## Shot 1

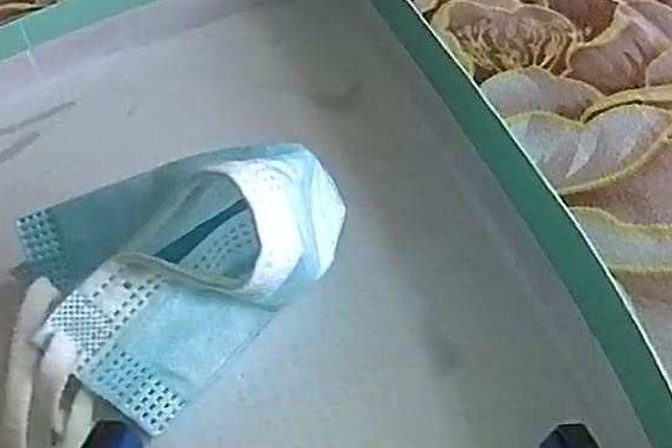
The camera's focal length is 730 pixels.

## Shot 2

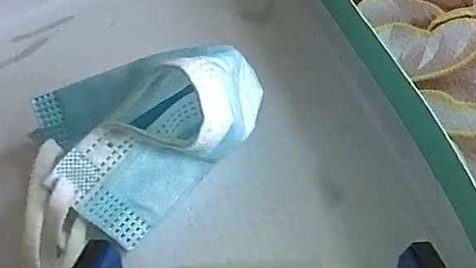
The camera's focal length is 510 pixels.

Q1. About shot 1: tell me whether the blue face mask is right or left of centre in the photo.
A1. left

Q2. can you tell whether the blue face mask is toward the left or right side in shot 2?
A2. left

